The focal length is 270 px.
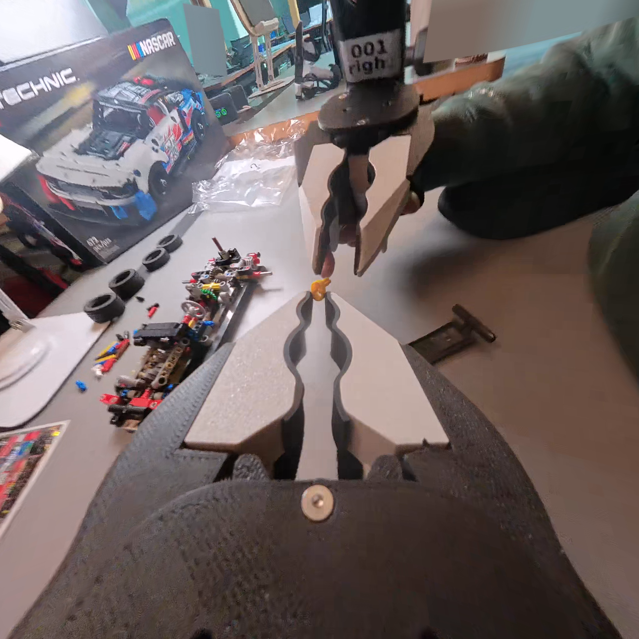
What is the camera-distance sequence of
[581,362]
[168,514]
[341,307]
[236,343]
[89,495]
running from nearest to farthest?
[168,514], [236,343], [341,307], [581,362], [89,495]

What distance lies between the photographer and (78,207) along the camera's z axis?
456 mm

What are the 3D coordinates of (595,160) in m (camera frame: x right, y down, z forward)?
(0.275, -0.159, 0.267)

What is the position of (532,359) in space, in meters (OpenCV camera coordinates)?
(0.151, 0.028, 0.190)

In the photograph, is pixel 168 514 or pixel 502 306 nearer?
pixel 168 514

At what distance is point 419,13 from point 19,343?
0.894 m

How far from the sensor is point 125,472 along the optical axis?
0.058m

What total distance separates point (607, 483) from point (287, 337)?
0.185 meters

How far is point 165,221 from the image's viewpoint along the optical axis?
567mm

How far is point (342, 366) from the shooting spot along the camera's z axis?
103 millimetres

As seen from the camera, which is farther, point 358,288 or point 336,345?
point 358,288

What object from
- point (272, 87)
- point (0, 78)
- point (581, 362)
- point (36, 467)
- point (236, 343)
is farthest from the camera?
point (272, 87)

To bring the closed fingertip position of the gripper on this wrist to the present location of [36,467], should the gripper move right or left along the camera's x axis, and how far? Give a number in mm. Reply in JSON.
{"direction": "left", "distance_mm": 262}

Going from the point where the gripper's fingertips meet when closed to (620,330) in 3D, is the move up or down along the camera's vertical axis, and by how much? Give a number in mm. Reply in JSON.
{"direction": "down", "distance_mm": 22}

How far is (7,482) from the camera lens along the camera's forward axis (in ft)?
0.805

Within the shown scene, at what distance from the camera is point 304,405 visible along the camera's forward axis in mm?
215

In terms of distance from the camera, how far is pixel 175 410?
72 millimetres

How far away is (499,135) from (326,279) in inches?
9.41

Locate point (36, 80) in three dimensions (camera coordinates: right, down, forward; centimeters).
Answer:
(-41.1, -34.7, 38.9)

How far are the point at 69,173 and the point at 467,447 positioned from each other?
63.9 centimetres

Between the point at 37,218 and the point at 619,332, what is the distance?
733 millimetres

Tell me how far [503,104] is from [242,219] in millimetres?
382

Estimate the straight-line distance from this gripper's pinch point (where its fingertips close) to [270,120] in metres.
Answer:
0.657

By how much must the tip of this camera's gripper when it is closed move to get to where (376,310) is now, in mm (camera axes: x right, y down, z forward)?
(55, 5, 106)

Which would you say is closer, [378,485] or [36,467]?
[378,485]

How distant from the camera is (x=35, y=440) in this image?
0.883 feet

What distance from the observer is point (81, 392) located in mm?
296
